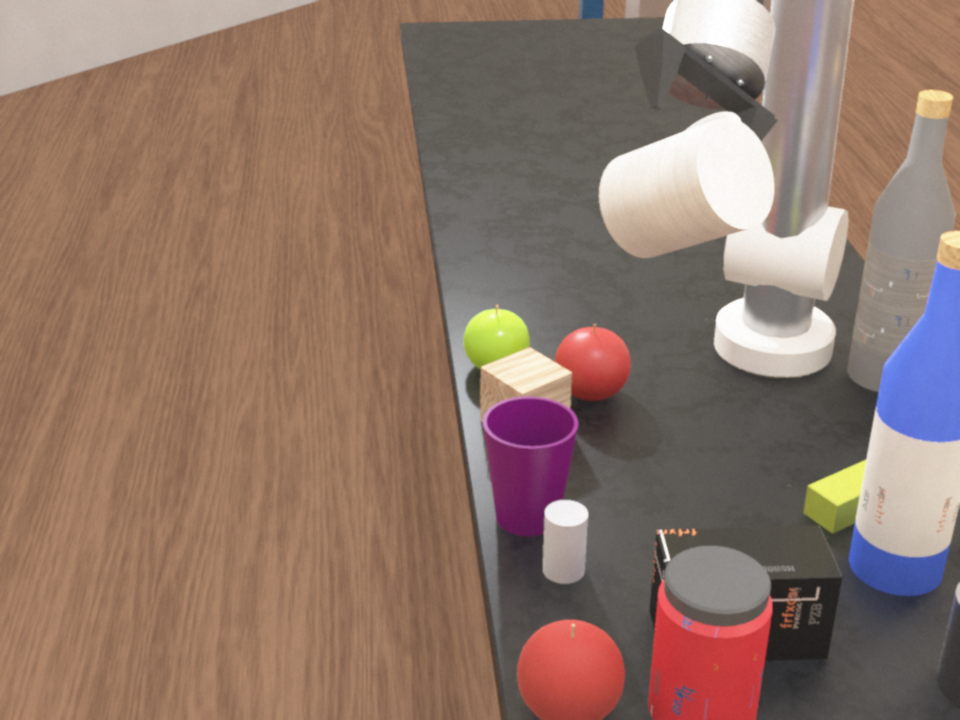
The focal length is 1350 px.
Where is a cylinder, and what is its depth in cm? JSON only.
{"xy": [565, 541], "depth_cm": 108.4}
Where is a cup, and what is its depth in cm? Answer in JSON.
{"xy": [528, 467], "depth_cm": 111.3}
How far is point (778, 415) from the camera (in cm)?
132.9
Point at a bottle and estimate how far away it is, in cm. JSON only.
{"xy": [903, 245], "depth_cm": 128.6}
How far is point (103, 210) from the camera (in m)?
3.35
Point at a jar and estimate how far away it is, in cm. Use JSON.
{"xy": [710, 636], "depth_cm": 89.4}
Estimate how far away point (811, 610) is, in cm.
100.5
